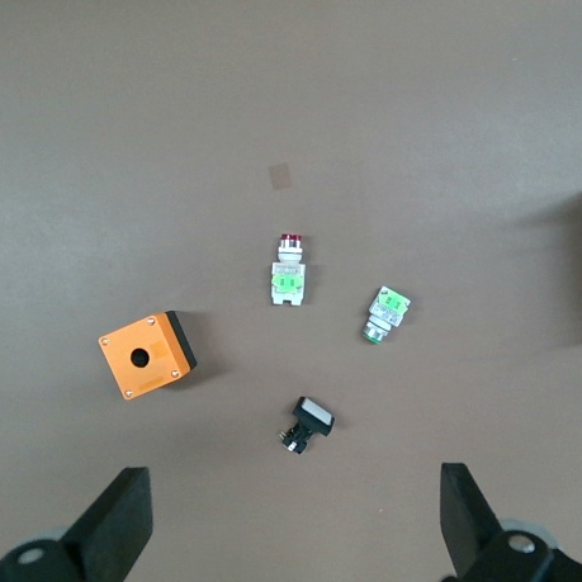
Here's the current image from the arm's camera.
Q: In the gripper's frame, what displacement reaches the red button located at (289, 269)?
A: Left by 0.037 meters, then up by 0.051 meters, then forward by 0.419 meters
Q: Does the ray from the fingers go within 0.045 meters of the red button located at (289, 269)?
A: No
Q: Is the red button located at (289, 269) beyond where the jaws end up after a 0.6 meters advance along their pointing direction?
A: No
